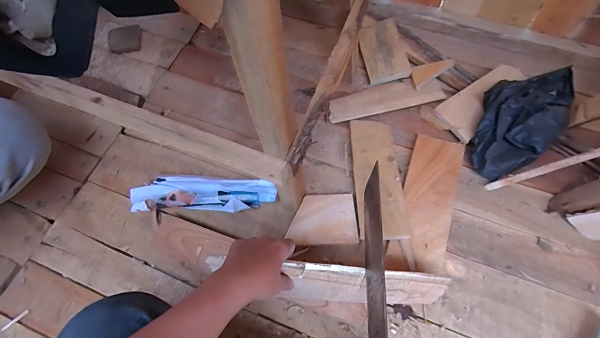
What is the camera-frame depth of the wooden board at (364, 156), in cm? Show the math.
Edge pixels: (373, 120), (385, 239)
Physical span across the view ≈ 23.2 cm
Span in pixels = √((385 − 373)² + (239 − 120)²) = 120 px
Focal length ≈ 300 px
Distance = focal length × physical span / span in pixels = 300 × 23.2 / 120 = 58.0 cm
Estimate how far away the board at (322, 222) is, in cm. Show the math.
Edge pixels: (285, 236), (358, 236)
Physical span across the view ≈ 13.6 cm
Span in pixels = 358 − 285 = 73 px
Distance = focal length × physical span / span in pixels = 300 × 13.6 / 73 = 55.9 cm
